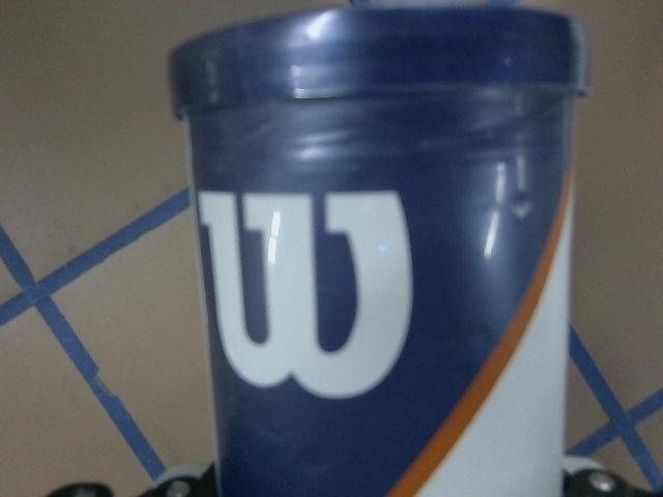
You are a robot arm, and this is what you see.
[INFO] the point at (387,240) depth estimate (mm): 91
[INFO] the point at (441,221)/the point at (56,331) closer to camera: point at (441,221)
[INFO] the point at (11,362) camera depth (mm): 265
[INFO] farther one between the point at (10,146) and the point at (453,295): point at (10,146)
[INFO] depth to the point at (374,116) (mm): 87
